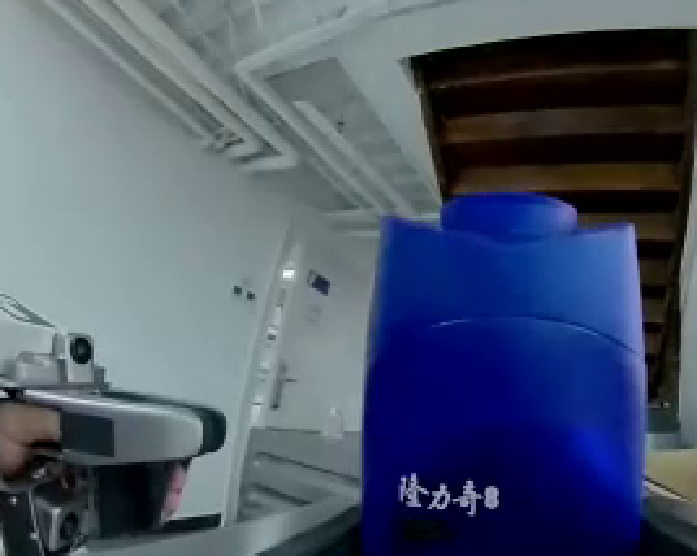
Seen from the camera, the blue shampoo bottle near (503, 479) lies at a depth of 0.06 m.
Weighing the surface at (352, 279) against the surface at (664, 289) for camera distance, the nearer is the surface at (664, 289).
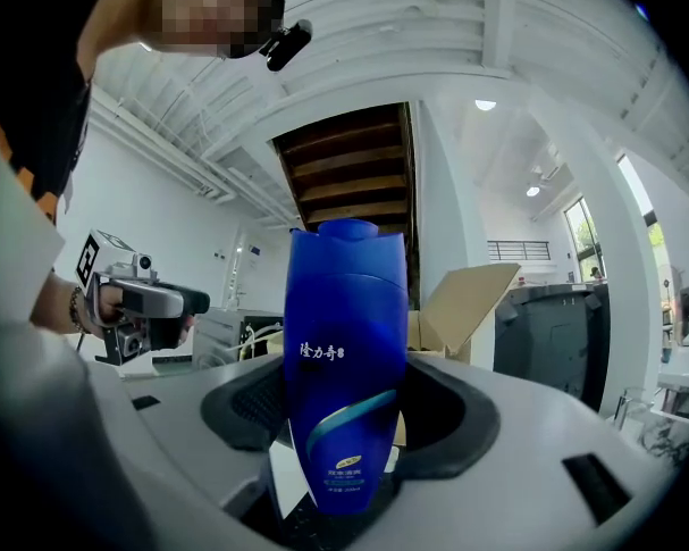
Seen from the camera, the surface at (270, 256) lies at a depth of 3.10 m.
Weighing the surface at (261, 135) against the bottle near (345, 357) for camera distance, the nearer is the bottle near (345, 357).
